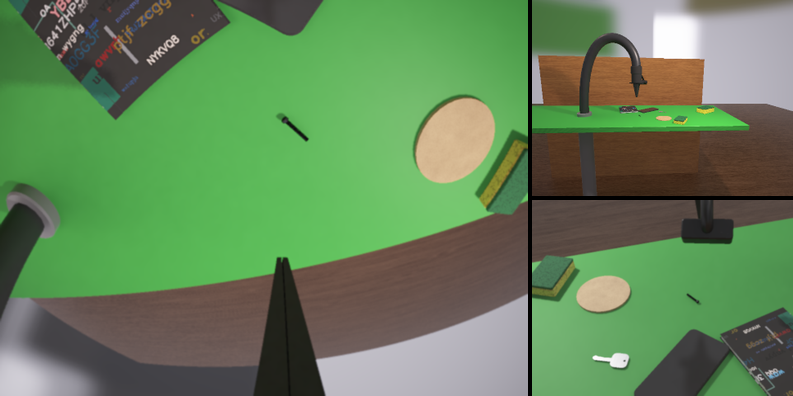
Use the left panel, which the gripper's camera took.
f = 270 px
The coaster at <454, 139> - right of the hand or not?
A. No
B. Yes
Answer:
B
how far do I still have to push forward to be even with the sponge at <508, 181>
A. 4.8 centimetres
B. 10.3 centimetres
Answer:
B
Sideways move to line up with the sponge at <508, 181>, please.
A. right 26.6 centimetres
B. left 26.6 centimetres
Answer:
A
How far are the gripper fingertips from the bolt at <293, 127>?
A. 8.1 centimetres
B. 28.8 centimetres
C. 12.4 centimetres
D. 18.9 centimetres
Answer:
C
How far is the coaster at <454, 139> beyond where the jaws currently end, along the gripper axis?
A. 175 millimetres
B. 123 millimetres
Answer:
B
